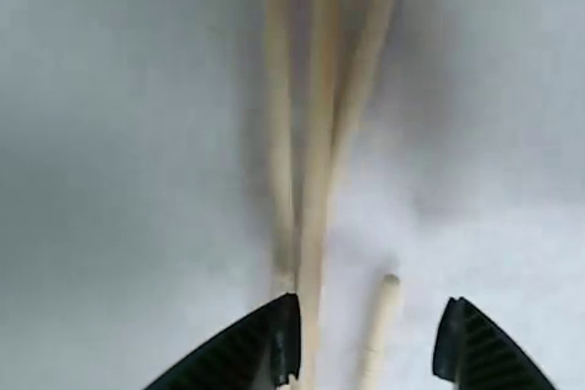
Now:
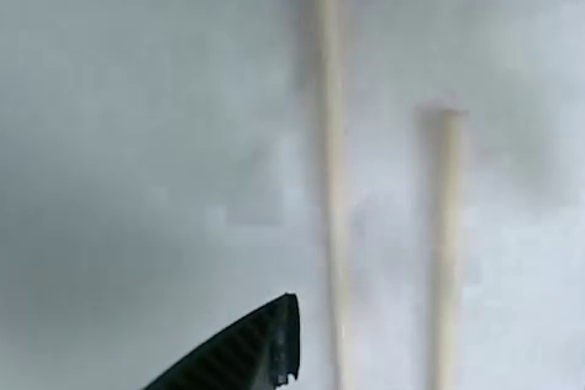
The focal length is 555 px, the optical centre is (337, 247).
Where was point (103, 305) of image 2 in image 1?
[25, 375]
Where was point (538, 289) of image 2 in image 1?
out of view
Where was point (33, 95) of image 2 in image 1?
[14, 173]
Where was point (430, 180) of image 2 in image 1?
[362, 320]
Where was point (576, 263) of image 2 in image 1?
out of view
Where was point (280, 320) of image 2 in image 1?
on the gripper
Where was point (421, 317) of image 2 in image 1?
out of view
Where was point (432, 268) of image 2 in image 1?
out of view
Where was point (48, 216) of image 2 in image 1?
out of view
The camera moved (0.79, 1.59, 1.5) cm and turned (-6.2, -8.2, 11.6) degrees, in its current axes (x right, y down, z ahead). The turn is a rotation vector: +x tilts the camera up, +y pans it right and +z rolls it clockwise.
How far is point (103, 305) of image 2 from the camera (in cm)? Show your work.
Match in image 1: (25, 375)
Lens distortion: small
Corrected for the turn = (25, 375) rotated by (6.2, 8.2, -11.6) degrees = (150, 355)
Parallax in y = 355 - 305 = 50 px
Pixels from centre = 355 - 247 = 108 px
Depth = (focal length * move down - pixels from centre * move ahead) / parallax = (555 * 1.59 - 108 * 1.5) / 50 = (882.45 - 162) / 50 = 720.45 / 50 = 14.4 cm
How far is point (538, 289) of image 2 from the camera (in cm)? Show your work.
Match in image 1: out of view, so can't triangulate
Depth by eye ≈ 14.4 cm
